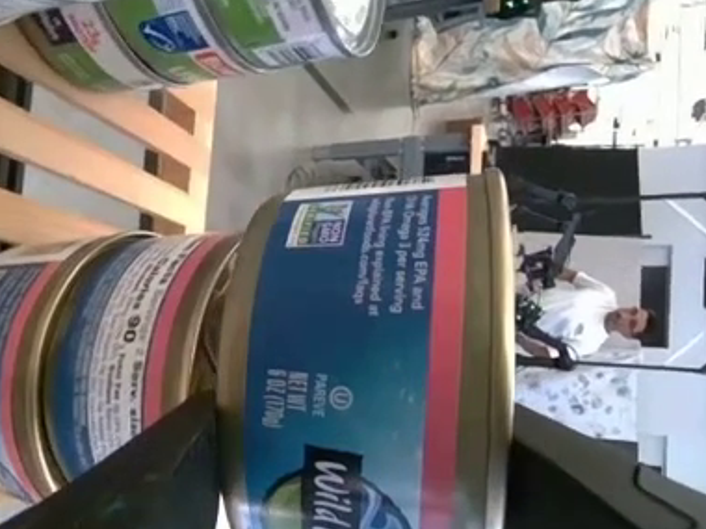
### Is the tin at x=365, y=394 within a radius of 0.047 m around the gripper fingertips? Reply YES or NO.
YES

